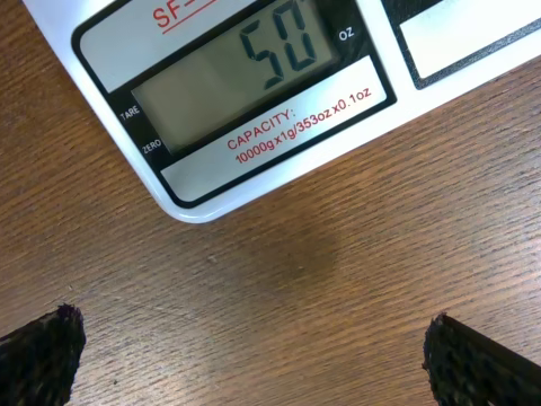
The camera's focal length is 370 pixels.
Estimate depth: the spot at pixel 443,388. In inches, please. 3.5in or so.
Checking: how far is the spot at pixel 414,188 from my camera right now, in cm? I'd estimate 11.7cm.
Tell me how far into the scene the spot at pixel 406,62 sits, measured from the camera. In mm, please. Maybe 93mm.
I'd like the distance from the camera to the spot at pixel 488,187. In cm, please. I'd say 11.5cm.
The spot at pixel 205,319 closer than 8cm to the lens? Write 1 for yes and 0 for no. 0
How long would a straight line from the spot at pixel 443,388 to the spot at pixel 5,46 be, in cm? ~16.2cm
